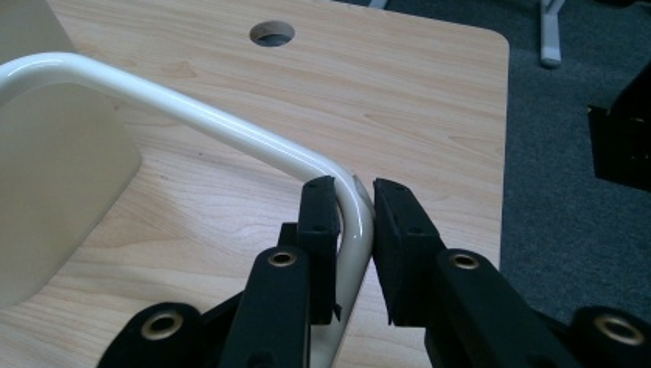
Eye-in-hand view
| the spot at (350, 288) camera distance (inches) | 3.6 |
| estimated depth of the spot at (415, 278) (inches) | 3.0 |
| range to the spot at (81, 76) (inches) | 5.2 |
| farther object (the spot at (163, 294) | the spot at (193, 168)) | spot at (193, 168) |
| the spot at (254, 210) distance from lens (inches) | 9.9 |
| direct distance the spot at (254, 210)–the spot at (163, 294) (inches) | 3.2 |
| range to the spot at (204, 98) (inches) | 12.4 |
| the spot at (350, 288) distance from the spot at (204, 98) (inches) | 10.8 |
